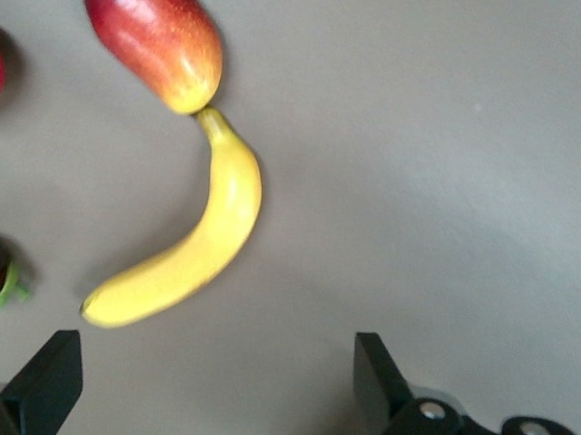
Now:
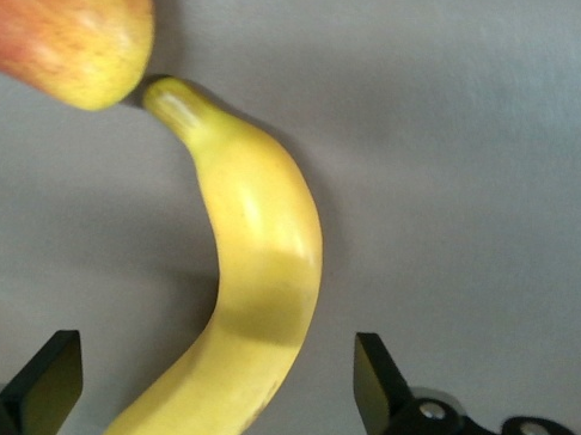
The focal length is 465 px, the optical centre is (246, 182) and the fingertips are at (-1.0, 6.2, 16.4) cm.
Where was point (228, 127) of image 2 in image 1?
[233, 141]
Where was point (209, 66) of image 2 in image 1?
[233, 109]
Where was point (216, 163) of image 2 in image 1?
[223, 155]
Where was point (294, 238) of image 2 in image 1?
[246, 206]
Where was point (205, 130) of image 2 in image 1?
[222, 138]
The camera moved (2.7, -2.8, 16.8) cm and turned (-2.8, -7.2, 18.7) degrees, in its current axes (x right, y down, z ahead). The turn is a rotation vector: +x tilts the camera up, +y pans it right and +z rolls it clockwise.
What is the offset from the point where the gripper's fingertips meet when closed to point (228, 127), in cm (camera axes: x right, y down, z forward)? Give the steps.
In image 1: (233, 141)
Lens distortion: small
Without the rotation = (233, 141) rotated by (2.8, 7.2, -18.7) degrees = (274, 115)
Parallax in x = 274 - 228 = 46 px
Pixels from centre = 274 - 246 = 28 px
Depth = (focal length * move right - pixels from centre * move ahead) / parallax = (465 * 2.7 - 28 * 16.8) / 46 = (1255.5 - 470.4) / 46 = 785.1 / 46 = 17.1 cm
Right of the camera = (x - centre x) * depth / focal length = (228 - 246) * 17.1 / 465 = -0.7 cm
Down from the camera = (y - centre y) * depth / focal length = (127 - 182) * 17.1 / 465 = -2.0 cm
From the fingertips = (right, down, depth) - fingertips = (-0.7, -2.0, 17.1) - (-1.0, 6.2, 16.4) = (0.3, -8.2, 0.7) cm
Between the fingers? no
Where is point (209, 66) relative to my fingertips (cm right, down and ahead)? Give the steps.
In image 1: (233, 109)
Lens distortion: small
Without the rotation = (233, 109) rotated by (2.8, 7.2, -18.7) degrees = (264, 84)
Parallax in x = 264 - 209 = 55 px
Pixels from centre = 264 - 246 = 18 px
Depth = (focal length * move right - pixels from centre * move ahead) / parallax = (465 * 2.7 - 18 * 16.8) / 55 = (1255.5 - 302.4) / 55 = 953.1 / 55 = 17.3 cm
Right of the camera = (x - centre x) * depth / focal length = (209 - 246) * 17.3 / 465 = -1.4 cm
Down from the camera = (y - centre y) * depth / focal length = (66 - 182) * 17.3 / 465 = -4.3 cm
From the fingertips = (right, down, depth) - fingertips = (-1.4, -4.3, 17.3) - (-1.0, 6.2, 16.4) = (-0.4, -10.5, 0.9) cm
Between the fingers? no
